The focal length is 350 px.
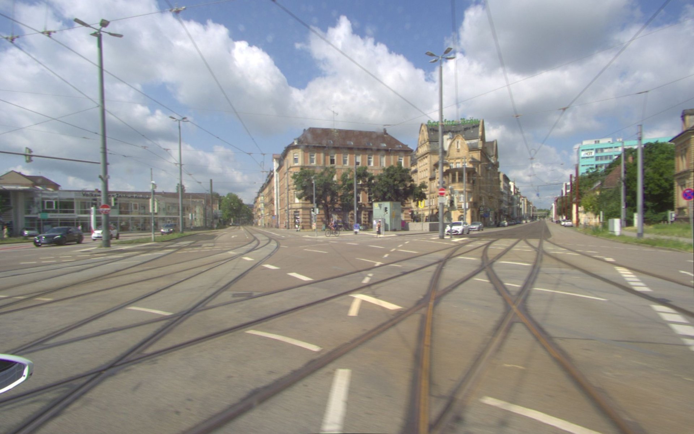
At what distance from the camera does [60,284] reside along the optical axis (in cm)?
889

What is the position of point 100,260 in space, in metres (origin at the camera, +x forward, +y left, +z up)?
(14.83, 10.31, -1.49)

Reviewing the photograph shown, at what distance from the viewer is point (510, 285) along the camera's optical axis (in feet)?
26.8

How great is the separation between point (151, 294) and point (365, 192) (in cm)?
6451

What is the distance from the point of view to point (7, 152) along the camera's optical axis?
2164 cm

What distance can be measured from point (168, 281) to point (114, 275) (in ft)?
8.19

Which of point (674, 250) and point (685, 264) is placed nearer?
point (685, 264)

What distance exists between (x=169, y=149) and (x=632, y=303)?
2177cm

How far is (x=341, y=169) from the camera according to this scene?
229ft

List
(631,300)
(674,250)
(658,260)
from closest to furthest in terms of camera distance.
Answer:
(631,300), (658,260), (674,250)

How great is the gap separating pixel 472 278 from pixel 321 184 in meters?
48.7

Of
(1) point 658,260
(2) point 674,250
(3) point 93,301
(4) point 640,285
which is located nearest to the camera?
(3) point 93,301

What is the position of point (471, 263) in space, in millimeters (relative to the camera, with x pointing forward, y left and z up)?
(12325, -4323, -1317)

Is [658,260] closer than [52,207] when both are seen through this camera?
Yes

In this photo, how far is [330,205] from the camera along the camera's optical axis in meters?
69.0

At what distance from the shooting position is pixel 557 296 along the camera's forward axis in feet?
22.4

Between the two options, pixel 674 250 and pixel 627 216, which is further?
pixel 627 216

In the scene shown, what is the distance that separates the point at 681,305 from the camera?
19.8ft

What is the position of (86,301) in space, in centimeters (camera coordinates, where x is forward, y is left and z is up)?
(683, 502, -144)

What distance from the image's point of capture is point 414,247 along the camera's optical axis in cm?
1939

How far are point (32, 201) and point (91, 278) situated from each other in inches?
2676

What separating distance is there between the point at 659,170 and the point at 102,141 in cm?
6770

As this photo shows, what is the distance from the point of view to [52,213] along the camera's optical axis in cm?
5942
